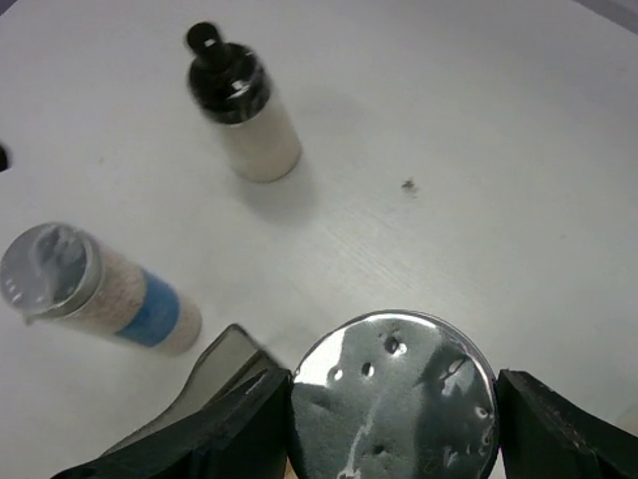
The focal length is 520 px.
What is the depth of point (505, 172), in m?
0.454
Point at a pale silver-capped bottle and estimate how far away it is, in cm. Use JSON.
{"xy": [393, 422], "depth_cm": 13.0}
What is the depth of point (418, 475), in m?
0.126
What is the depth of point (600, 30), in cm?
48.6
